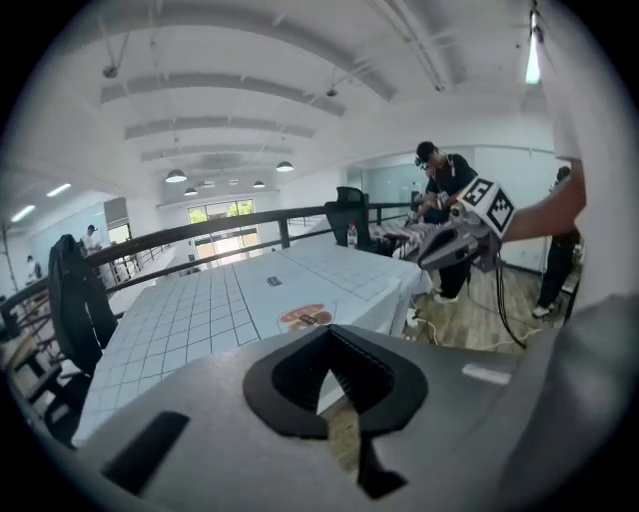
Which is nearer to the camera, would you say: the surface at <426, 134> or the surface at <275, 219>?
The surface at <275, 219>
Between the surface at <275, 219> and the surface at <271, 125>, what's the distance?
407.5 centimetres
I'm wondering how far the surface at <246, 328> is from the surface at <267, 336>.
7.1 centimetres
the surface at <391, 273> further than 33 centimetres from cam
Yes
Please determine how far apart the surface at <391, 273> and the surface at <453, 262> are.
38.4 centimetres
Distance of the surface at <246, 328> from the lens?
34.3 centimetres
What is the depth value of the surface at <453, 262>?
20.6 centimetres
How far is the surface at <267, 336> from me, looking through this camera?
32.0 centimetres
